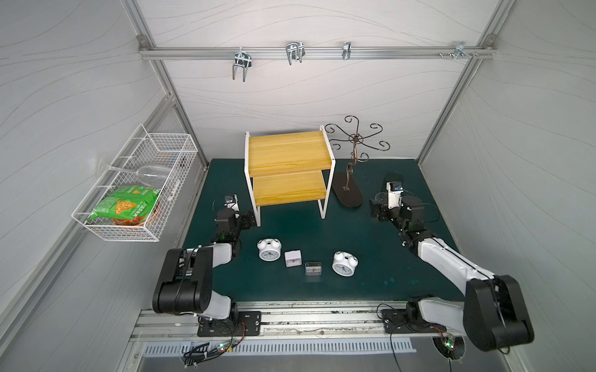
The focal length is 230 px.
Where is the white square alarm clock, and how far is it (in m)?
(293, 258), 0.842 m
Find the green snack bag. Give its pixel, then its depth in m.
(125, 202), 0.555 m
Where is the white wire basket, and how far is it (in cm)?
(138, 192), 59.0 cm
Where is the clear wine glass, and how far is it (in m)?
(154, 176), 0.659 m
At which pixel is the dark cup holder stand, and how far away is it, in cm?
(349, 189), 109.6 cm
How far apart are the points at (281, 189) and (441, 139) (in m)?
0.827
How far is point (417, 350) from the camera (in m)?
0.707
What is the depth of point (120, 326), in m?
0.683
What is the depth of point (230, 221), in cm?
72.8
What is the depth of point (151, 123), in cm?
80.1
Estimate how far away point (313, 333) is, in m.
0.734
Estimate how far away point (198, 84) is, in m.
0.926
